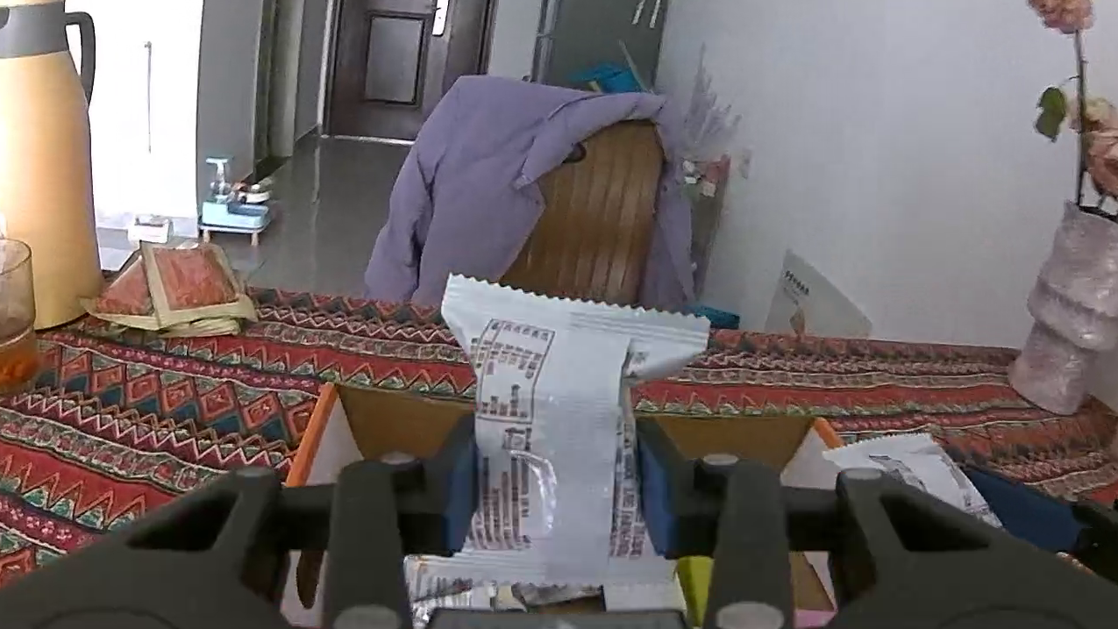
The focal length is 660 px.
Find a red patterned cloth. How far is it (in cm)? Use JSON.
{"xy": [86, 441], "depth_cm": 36.2}
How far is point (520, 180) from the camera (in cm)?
116.3
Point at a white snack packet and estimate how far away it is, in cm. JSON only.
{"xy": [559, 389], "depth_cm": 13.7}
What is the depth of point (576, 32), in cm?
292.7
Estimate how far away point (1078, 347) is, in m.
0.587
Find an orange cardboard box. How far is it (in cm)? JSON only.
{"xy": [314, 450], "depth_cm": 32.2}
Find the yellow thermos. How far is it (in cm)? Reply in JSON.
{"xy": [29, 152], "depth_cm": 41.9}
